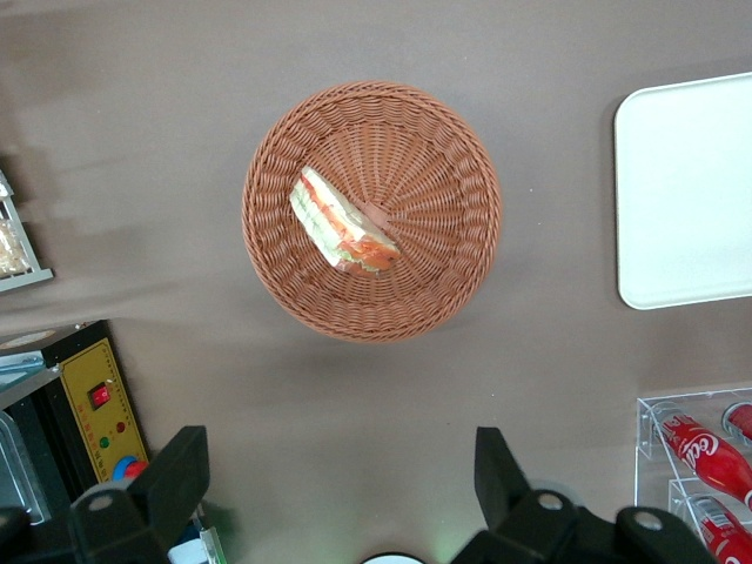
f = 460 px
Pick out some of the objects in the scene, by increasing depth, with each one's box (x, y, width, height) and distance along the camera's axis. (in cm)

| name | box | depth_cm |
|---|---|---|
| wrapped sandwich | [290, 166, 111, 111] | 45.2 |
| red soda bottle | [651, 402, 101, 107] | 50.9 |
| black and yellow machine | [0, 321, 148, 202] | 51.2 |
| red soda bottle | [689, 496, 63, 68] | 52.2 |
| round wicker basket | [242, 81, 260, 261] | 53.6 |
| white tray | [615, 73, 137, 236] | 54.1 |
| clear plastic food package | [0, 220, 31, 58] | 56.4 |
| gray rack | [0, 170, 53, 123] | 56.9 |
| clear plastic organizer | [634, 388, 118, 147] | 64.2 |

